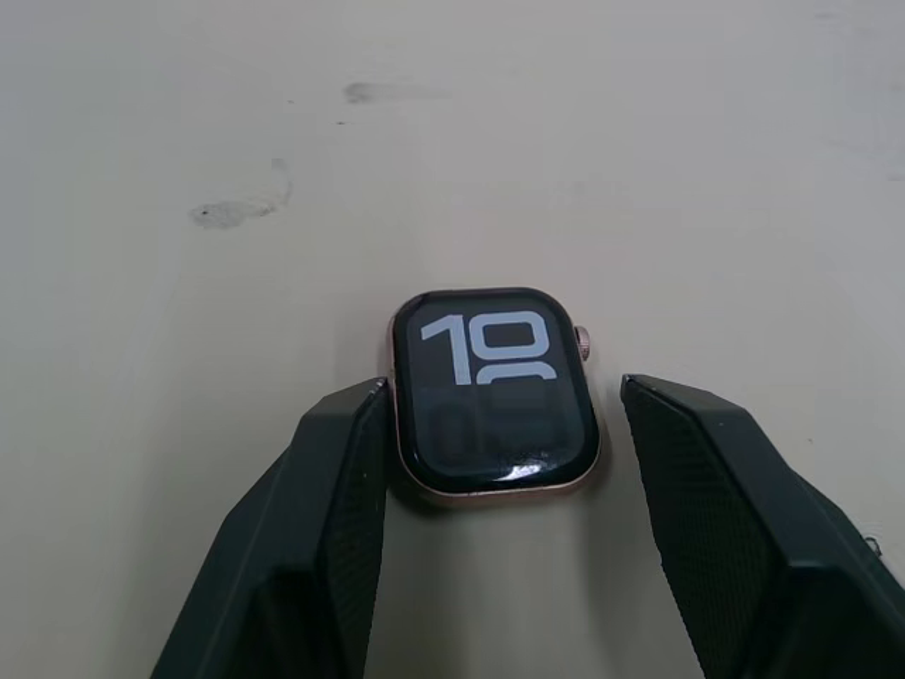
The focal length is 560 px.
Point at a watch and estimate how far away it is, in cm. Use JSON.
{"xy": [488, 385], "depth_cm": 9.8}
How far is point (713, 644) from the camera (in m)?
0.068
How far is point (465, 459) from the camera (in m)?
0.091
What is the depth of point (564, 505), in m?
0.097
